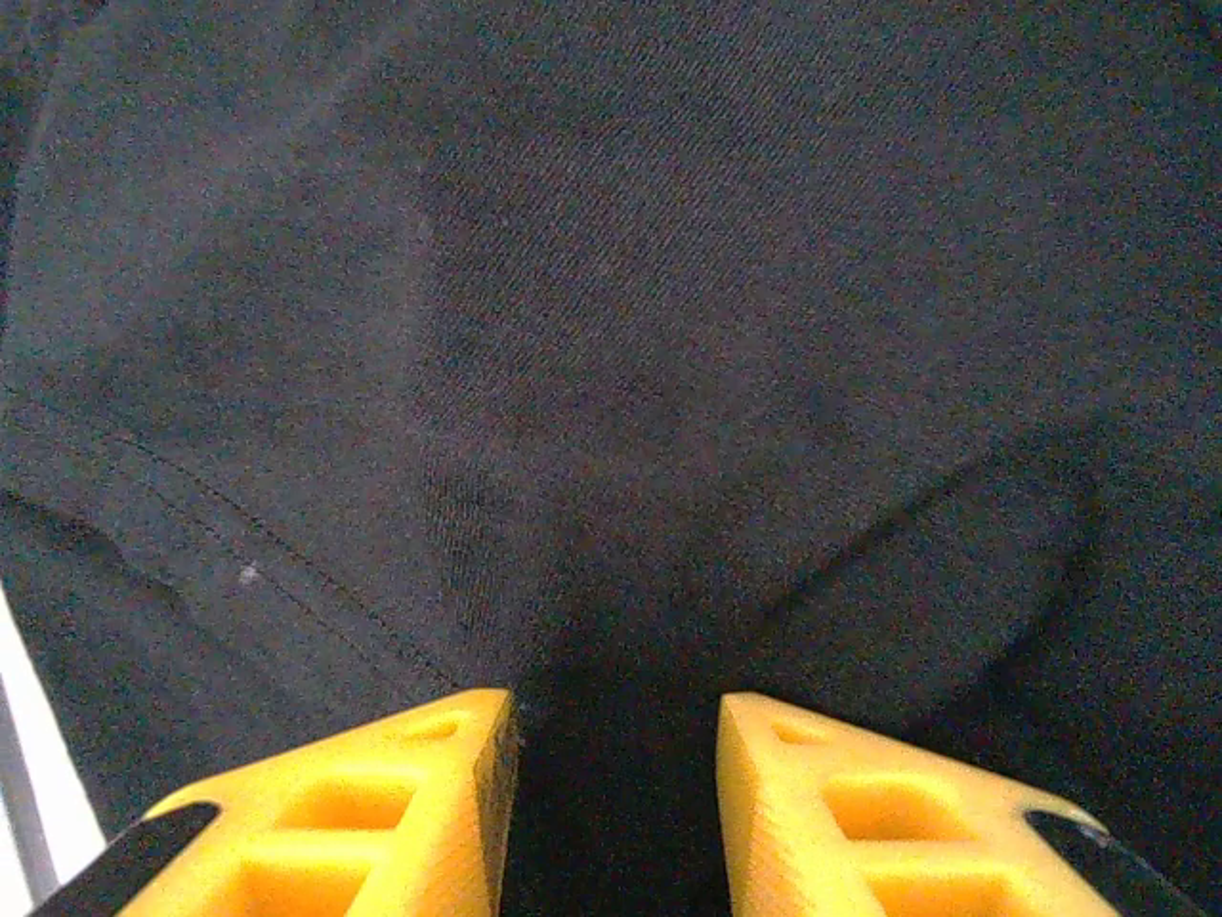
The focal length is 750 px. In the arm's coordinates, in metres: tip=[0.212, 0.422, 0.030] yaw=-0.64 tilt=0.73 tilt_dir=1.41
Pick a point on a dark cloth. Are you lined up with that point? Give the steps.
Dark cloth: pixel (625, 363)
Spot straight below the gripper: (627, 722)
Gap right in the image: about 0.004 m
Gap up in the image: about 0.045 m
Image right, in the arm's axes = (cos(yaw), sin(yaw)) = (cos(-0.64), sin(-0.64)) = (0.802, -0.597)
Image up, in the arm's axes = (-sin(yaw), cos(yaw)) = (0.597, 0.802)
Move = gap right * image right + gap up * image up = 0.004 * (0.802, -0.597) + 0.045 * (0.597, 0.802) = (0.030, 0.034) m
Goal = tip + move = (0.212, 0.422) + (0.030, 0.034) = (0.242, 0.456) m
Length of the move = sqrt(0.030^2 + 0.034^2) = 0.045 m
Lined up (within 0.02 m)? 0.045 >= 0.02, so no
